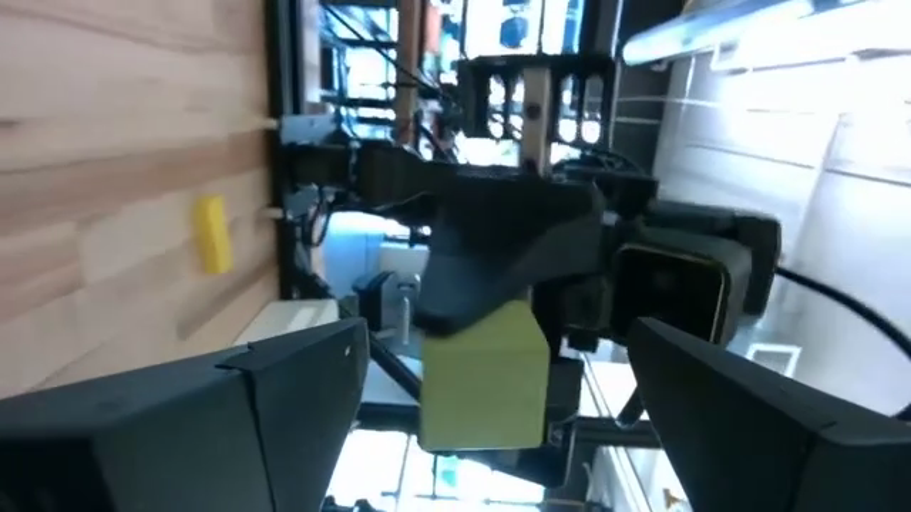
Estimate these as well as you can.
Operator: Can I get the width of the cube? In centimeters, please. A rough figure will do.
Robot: It measures about 3 centimeters.
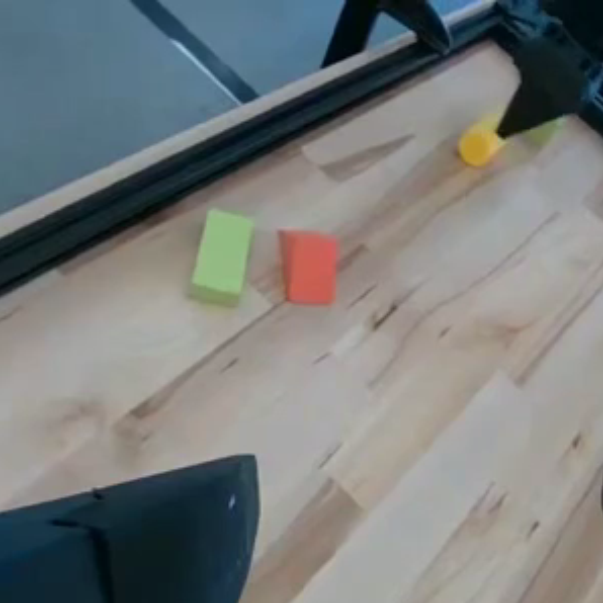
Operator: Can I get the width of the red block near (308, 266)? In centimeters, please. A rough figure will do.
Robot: It measures about 4 centimeters.
